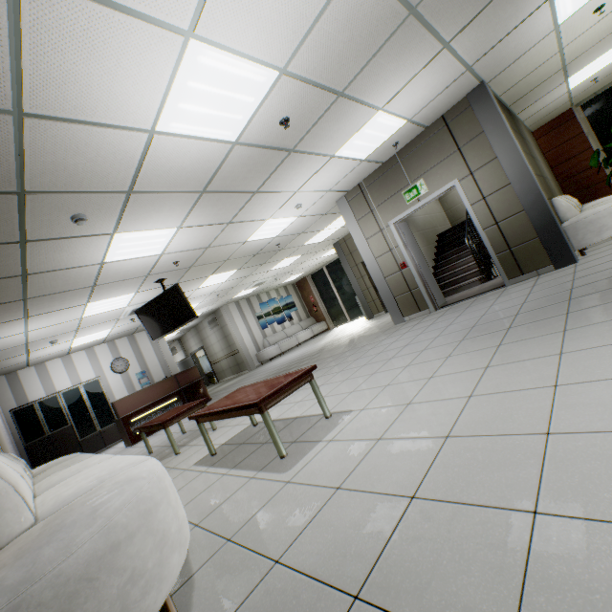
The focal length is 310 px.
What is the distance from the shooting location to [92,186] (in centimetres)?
335

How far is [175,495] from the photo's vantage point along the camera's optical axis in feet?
5.47

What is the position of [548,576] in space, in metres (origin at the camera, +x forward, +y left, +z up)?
(0.89, -0.70, -0.78)

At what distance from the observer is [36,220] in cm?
346

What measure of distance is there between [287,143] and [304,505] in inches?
165

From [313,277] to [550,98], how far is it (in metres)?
11.7

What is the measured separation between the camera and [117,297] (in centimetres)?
699

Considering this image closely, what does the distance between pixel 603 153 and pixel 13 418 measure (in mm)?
18001

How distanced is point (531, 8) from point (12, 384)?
45.6 ft

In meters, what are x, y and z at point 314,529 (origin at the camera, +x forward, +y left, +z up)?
(1.54, -0.04, -1.13)

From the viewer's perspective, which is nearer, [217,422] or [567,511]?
[567,511]

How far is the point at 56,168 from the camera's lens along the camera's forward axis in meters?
2.92

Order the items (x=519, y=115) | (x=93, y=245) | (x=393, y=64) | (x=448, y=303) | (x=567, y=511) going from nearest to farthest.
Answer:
(x=567, y=511), (x=393, y=64), (x=93, y=245), (x=448, y=303), (x=519, y=115)

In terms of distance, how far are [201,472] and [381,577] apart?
260cm

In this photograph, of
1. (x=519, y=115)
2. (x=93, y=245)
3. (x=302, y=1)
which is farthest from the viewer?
(x=519, y=115)

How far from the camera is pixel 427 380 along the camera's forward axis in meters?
2.83

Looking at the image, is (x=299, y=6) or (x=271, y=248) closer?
(x=299, y=6)

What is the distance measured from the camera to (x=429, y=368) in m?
3.12

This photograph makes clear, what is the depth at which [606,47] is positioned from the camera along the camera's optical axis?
19.3ft

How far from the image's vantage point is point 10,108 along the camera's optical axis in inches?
88.0

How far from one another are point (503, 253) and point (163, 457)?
21.7 feet

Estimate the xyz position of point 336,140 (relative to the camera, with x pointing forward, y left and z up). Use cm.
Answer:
(469, -46, 254)

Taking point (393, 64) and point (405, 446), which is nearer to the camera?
point (405, 446)
